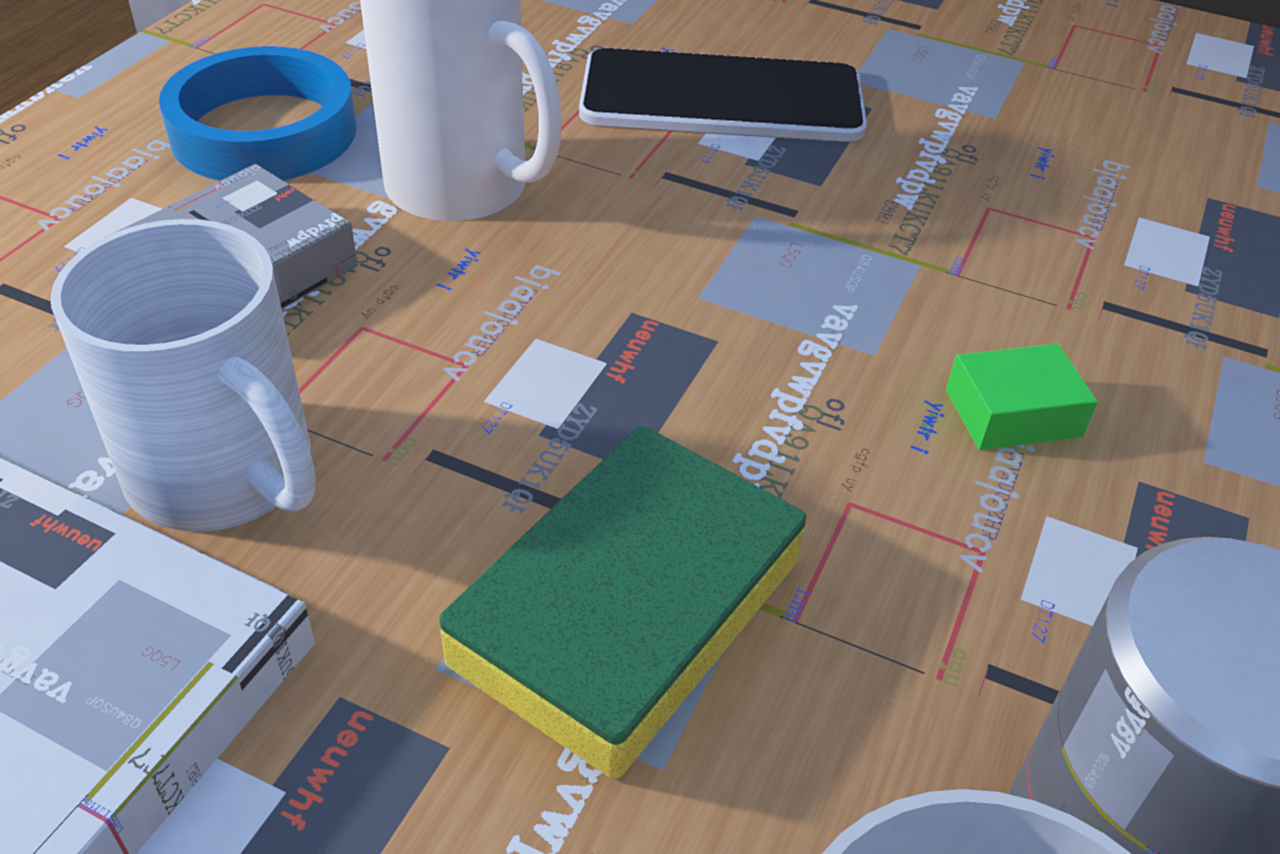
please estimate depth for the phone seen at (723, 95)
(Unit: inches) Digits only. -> 26.4
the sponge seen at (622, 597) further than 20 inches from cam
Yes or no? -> No
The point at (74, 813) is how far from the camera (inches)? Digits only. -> 13.5
